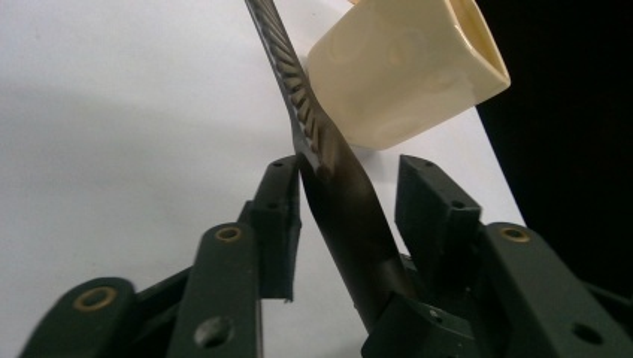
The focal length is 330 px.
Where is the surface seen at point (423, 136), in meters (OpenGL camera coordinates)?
(0.118, 0.048, -0.360)

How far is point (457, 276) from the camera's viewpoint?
0.086 metres

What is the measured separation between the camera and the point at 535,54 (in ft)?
3.501

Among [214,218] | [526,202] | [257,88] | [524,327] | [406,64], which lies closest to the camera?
[524,327]

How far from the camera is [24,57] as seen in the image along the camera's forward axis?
13.1 centimetres

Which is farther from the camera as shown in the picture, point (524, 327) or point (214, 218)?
point (214, 218)

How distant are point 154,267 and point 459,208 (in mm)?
120

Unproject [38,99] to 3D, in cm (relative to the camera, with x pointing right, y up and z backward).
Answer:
(-11.1, 3.2, -12.8)

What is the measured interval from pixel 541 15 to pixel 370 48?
47.26 inches

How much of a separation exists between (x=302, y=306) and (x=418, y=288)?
98 millimetres

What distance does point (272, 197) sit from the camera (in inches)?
3.22

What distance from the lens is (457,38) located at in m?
0.163

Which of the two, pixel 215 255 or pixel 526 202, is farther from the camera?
pixel 526 202

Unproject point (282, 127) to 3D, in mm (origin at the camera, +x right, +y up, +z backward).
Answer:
(-22, 34, -216)

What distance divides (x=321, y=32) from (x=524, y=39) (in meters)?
1.112

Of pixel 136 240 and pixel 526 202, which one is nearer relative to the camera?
pixel 136 240

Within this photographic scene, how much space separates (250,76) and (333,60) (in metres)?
0.058

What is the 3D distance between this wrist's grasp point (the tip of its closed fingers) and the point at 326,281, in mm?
100

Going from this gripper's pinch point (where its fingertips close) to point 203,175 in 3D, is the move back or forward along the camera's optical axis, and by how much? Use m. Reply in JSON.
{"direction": "forward", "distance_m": 0.053}

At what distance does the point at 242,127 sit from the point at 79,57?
0.271ft

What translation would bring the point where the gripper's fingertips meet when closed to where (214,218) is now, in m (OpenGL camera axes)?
(-0.060, -0.017, -0.048)

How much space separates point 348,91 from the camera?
0.694ft

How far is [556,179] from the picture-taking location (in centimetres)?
101.8

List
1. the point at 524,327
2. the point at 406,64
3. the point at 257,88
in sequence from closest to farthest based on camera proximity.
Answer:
the point at 524,327, the point at 406,64, the point at 257,88

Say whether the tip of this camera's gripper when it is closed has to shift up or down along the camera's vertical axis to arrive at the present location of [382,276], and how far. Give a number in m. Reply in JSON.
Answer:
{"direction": "down", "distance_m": 0.024}

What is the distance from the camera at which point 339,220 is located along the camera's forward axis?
9.0cm

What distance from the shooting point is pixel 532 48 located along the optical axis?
1074mm
